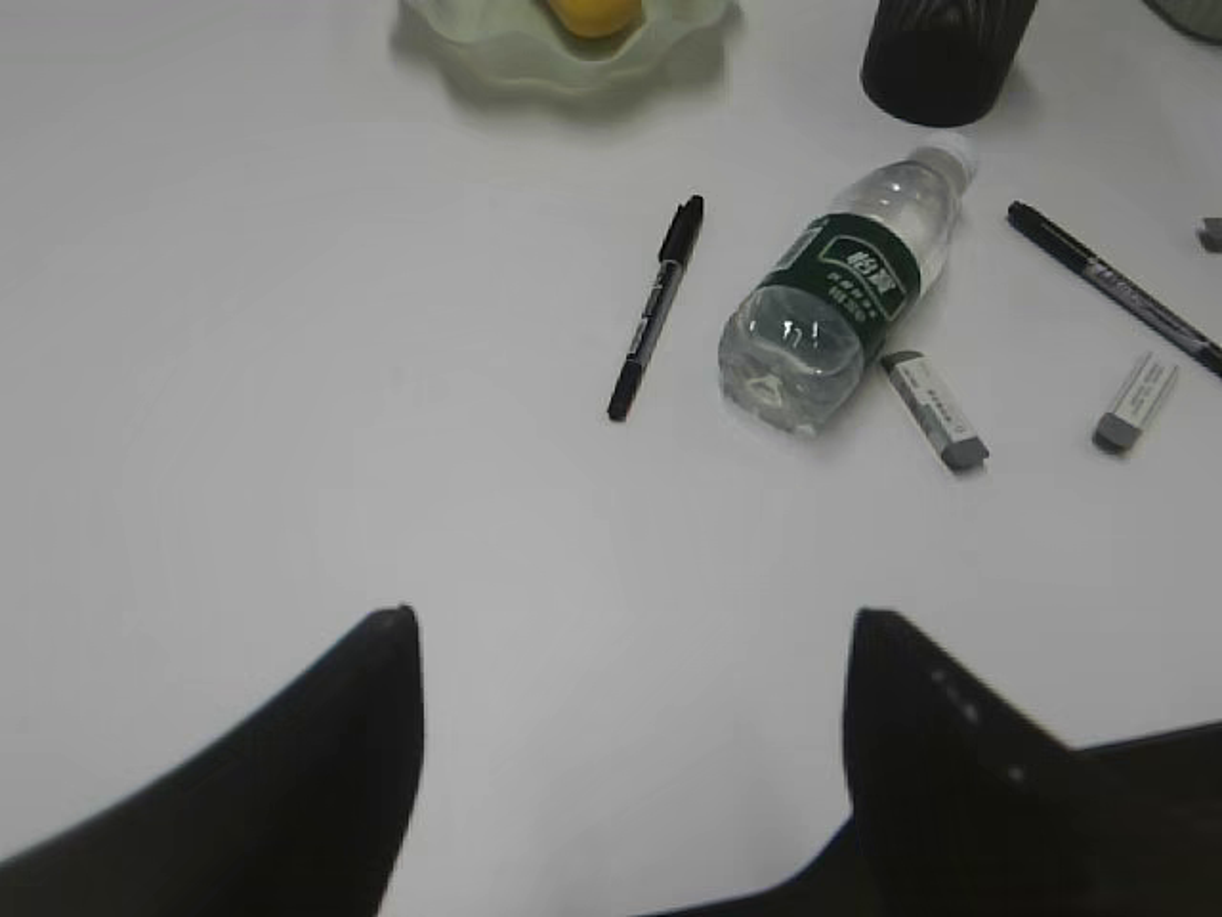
### Which way should the bottle at (799,342) slide to reach the farther side edge of the photo, left or right?
left

### Which vertical edge of the frame is the closest one to the bottle at (799,342), right or left?
right

